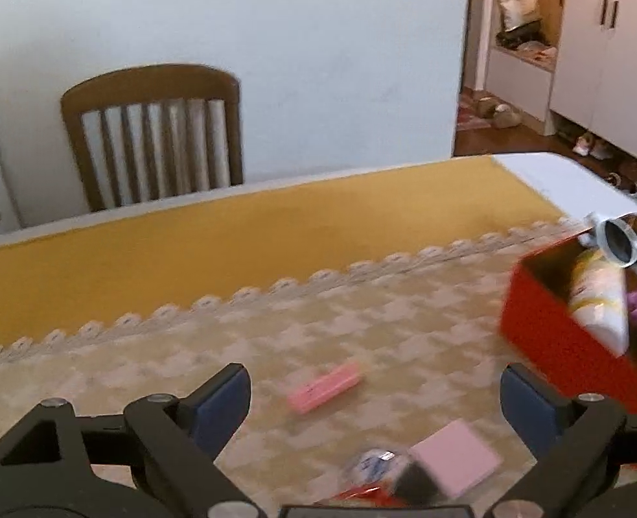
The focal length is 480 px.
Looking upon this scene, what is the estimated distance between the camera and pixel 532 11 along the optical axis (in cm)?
254.3

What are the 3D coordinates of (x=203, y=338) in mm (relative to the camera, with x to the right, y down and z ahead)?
(-89, 61, 366)

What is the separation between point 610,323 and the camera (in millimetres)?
291

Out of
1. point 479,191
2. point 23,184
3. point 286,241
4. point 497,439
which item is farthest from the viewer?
point 23,184

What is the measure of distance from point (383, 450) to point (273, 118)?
1.04 metres

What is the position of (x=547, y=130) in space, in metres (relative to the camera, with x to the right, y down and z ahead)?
(1.299, -0.742, 2.492)

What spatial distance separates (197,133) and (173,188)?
0.514ft

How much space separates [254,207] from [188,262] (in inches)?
4.13

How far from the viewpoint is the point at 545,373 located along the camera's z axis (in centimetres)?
31.6

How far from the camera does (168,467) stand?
0.07 m

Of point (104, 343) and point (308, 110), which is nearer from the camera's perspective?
point (104, 343)

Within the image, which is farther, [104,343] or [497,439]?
[104,343]

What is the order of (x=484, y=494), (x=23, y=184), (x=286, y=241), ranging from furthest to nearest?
1. (x=23, y=184)
2. (x=286, y=241)
3. (x=484, y=494)

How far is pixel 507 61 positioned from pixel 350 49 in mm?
1964

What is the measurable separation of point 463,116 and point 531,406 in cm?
287.3

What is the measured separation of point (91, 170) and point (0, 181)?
239 millimetres

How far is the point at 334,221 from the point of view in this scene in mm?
489

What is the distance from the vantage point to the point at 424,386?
32.3 cm

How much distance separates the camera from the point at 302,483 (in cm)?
26.8

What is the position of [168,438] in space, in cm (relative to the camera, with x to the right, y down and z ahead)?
(-2.9, 3.4, 8.5)

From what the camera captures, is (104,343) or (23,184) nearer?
(104,343)

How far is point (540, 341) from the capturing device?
315mm

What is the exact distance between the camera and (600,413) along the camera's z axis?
0.283 feet
